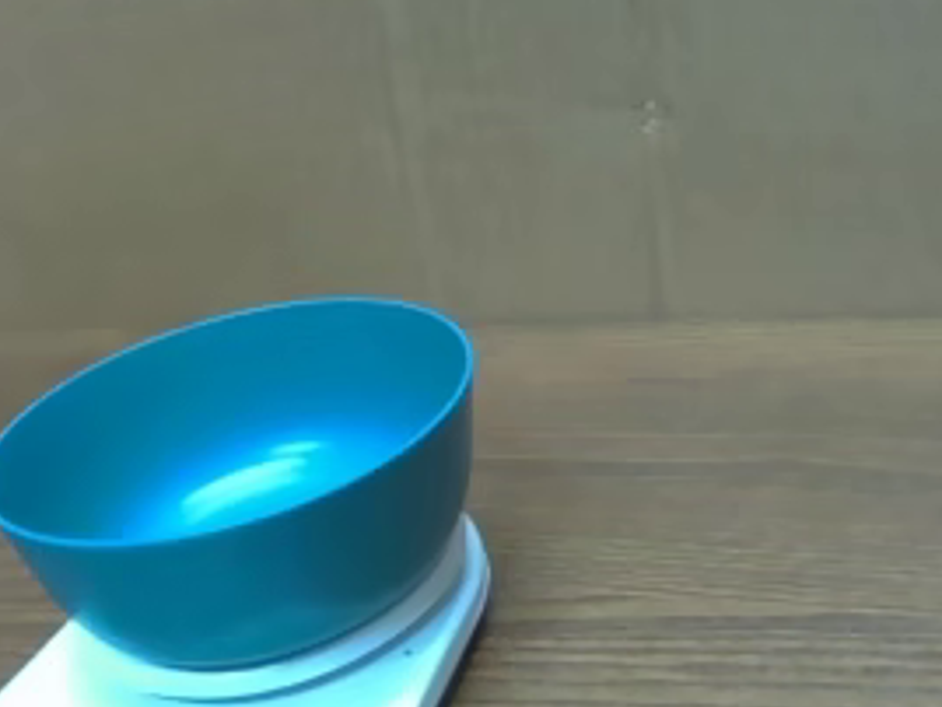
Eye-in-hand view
**Compared with 80 mm, is the blue bowl at [222, 491] narrower? Answer in JSON.**
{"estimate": false}

**To sit in the horizontal centre of the image, should the blue bowl at [222, 491] move right or left? Answer in JSON.**
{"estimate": "right"}

